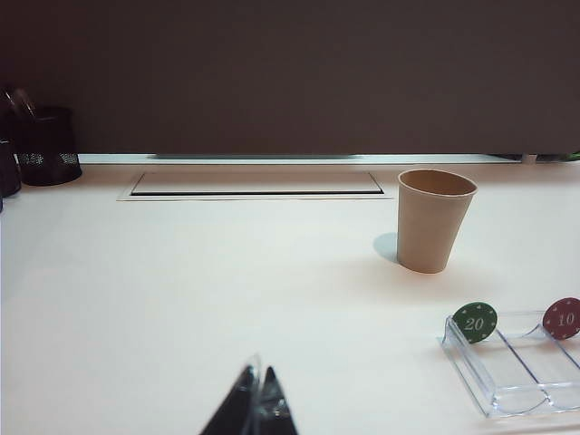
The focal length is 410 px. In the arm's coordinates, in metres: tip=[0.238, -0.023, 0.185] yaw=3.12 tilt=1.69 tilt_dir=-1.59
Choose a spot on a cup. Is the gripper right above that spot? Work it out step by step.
Cup: at (436, 197)
Where the gripper would land: below the image
Gap right in the image ≈ 0.133 m
Gap up in the image ≈ 0.287 m
Image right, in the arm's axes = (cos(yaw), sin(yaw)) = (cos(3.12), sin(3.12)) = (-1.000, 0.022)
Image up, in the arm's axes = (-sin(yaw), cos(yaw)) = (-0.022, -1.000)
Move = gap right · image right + gap up · image up = 0.133 · (-1.000, 0.022) + 0.287 · (-0.022, -1.000) = (-0.139, -0.284) m
Goal = tip + move = (0.238, -0.023) + (-0.139, -0.284) = (0.099, -0.307) m
Length of the move = √((-0.139)² + (-0.284)²) = 0.316 m
Lined up (within 0.02 m)? 0.316 ≥ 0.02, so no
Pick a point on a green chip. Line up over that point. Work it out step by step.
Green chip: at (476, 317)
Where the gripper would land: below the image
Gap right in the image ≈ 0.145 m
Gap up in the image ≈ 0.197 m
Image right, in the arm's axes = (cos(yaw), sin(yaw)) = (cos(3.12), sin(3.12)) = (-1.000, 0.022)
Image up, in the arm's axes = (-sin(yaw), cos(yaw)) = (-0.022, -1.000)
Move = gap right · image right + gap up · image up = 0.145 · (-1.000, 0.022) + 0.197 · (-0.022, -1.000) = (-0.149, -0.194) m
Goal = tip + move = (0.238, -0.023) + (-0.149, -0.194) = (0.089, -0.217) m
Length of the move = √((-0.149)² + (-0.194)²) = 0.245 m
Lined up to begin with (within 0.02 m)? 0.245 ≥ 0.02, so no
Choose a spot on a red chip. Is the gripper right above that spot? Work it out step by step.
Red chip: at (560, 322)
Where the gripper would land: below the image
Gap right in the image ≈ 0.217 m
Gap up in the image ≈ 0.206 m
Image right, in the arm's axes = (cos(yaw), sin(yaw)) = (cos(3.12), sin(3.12)) = (-1.000, 0.022)
Image up, in the arm's axes = (-sin(yaw), cos(yaw)) = (-0.022, -1.000)
Move = gap right · image right + gap up · image up = 0.217 · (-1.000, 0.022) + 0.206 · (-0.022, -1.000) = (-0.222, -0.201) m
Goal = tip + move = (0.238, -0.023) + (-0.222, -0.201) = (0.016, -0.224) m
Length of the move = √((-0.222)² + (-0.201)²) = 0.299 m
Lined up (within 0.02 m)? 0.299 ≥ 0.02, so no
